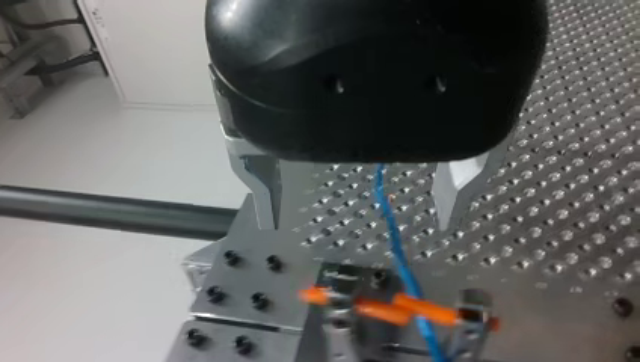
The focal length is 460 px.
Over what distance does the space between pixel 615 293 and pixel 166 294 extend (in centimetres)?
107.0

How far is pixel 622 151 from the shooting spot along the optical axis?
37.1 cm

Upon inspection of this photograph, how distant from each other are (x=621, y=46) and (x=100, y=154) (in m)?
1.53

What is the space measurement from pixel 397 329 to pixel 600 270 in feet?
0.45

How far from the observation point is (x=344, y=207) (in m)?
0.35

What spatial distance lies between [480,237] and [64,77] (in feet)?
6.99

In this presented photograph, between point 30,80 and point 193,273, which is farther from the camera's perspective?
point 30,80

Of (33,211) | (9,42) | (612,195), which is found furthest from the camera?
(9,42)

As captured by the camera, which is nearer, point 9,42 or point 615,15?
point 615,15

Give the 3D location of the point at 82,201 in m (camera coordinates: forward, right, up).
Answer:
(0.412, -0.216, -0.009)

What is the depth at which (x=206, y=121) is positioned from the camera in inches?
65.91

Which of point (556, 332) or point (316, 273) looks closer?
point (556, 332)

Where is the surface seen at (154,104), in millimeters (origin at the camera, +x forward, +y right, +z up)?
(1745, -641, 328)

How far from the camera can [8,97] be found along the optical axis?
1737mm

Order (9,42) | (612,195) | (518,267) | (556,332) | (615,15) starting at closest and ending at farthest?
(556,332), (518,267), (612,195), (615,15), (9,42)

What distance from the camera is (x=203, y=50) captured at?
5.050 feet

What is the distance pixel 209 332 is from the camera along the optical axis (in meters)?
0.28

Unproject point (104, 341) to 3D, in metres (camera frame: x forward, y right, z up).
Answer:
(1.079, -0.512, -0.352)

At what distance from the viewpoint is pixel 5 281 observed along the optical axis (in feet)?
4.02

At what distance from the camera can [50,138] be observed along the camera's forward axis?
1668mm

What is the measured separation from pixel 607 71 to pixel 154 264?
43.71 inches

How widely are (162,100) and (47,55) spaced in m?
0.58

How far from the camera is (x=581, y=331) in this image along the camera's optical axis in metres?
0.26
